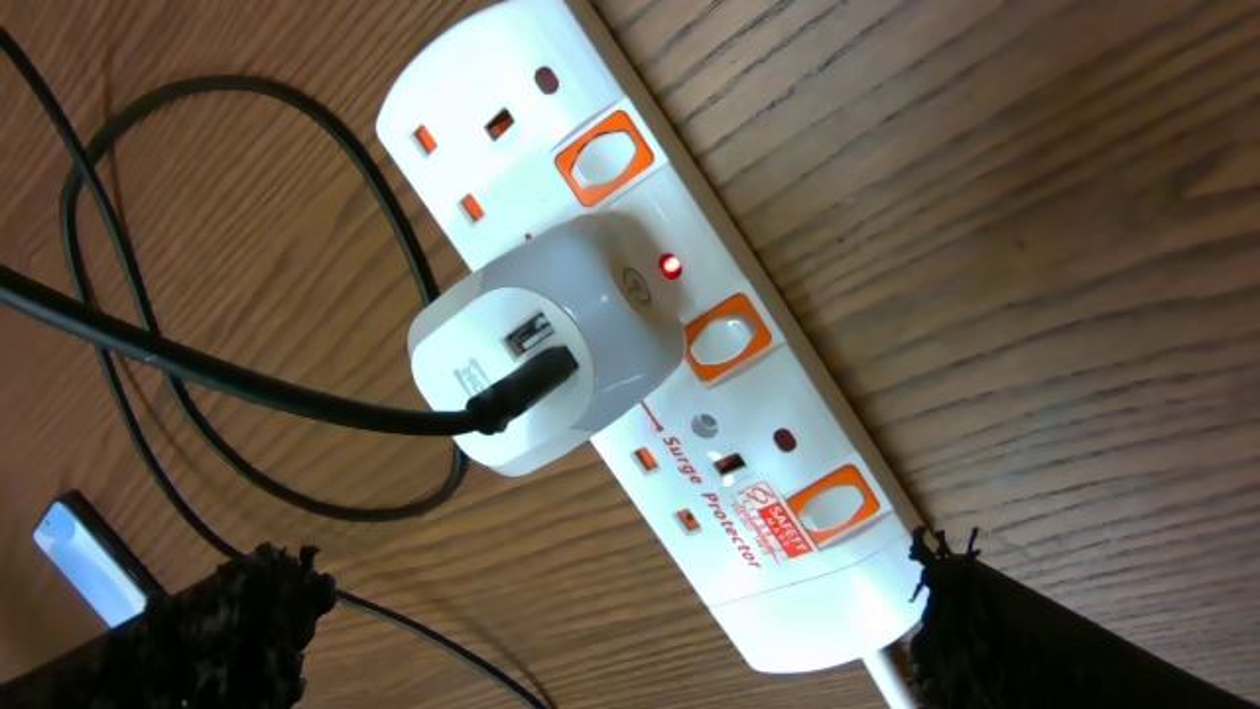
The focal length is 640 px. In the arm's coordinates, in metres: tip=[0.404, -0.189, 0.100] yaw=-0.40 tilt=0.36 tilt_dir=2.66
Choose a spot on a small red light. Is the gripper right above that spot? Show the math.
Small red light: pixel (668, 264)
Where the gripper would land: (736, 371)
Error right in the picture ≈ -0.020 m
Error up in the picture ≈ 0.026 m
Picture right, in the arm's axes = (cos(yaw), sin(yaw)) = (cos(-0.40), sin(-0.40)) = (0.921, -0.389)
Picture up, in the arm's axes = (-sin(yaw), cos(yaw)) = (0.389, 0.921)
Move = error right * picture right + error up * picture up = -0.020 * (0.921, -0.389) + 0.026 * (0.389, 0.921) = (-0.008, 0.032) m
Target = tip + move = (0.404, -0.189) + (-0.008, 0.032) = (0.396, -0.157) m
Distance to move = sqrt((-0.008)^2 + 0.032^2) = 0.033 m
Lined up (within 0.02 m)? 0.033 >= 0.02, so no
